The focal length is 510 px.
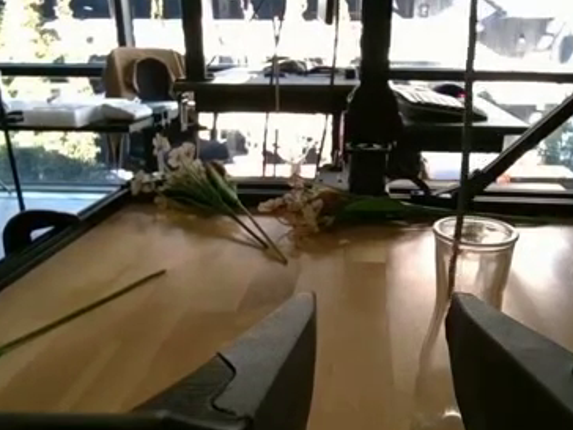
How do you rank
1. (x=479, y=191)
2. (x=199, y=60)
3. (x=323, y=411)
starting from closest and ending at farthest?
1. (x=323, y=411)
2. (x=479, y=191)
3. (x=199, y=60)

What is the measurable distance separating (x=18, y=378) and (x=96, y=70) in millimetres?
3449

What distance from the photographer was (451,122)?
3.631 ft

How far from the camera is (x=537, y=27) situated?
3.198 metres

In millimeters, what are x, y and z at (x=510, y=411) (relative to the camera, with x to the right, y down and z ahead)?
(34, 30, 73)

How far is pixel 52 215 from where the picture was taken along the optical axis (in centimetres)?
67.3

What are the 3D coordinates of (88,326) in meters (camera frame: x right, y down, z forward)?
(-0.176, 0.101, 0.476)

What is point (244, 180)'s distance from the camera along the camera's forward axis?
868 mm

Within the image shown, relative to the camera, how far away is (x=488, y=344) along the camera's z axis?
0.262 feet

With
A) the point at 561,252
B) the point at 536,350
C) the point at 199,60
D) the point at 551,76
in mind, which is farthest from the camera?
the point at 551,76

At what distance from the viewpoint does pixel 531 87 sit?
3319 mm

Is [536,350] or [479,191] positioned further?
[479,191]

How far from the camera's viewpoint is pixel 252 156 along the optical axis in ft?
3.501

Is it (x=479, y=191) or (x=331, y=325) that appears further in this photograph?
(x=479, y=191)

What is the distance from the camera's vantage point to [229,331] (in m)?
0.463

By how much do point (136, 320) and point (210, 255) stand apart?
15.4 cm

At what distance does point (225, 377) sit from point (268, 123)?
1115 mm

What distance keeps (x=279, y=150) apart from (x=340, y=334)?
2.477 ft

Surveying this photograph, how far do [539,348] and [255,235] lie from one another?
60.8cm

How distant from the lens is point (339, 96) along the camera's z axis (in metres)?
1.115

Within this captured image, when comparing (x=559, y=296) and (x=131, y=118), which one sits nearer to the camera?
(x=559, y=296)

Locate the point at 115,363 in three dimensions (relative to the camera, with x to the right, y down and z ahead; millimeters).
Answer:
(-136, 119, 422)

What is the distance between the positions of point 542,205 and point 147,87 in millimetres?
2804
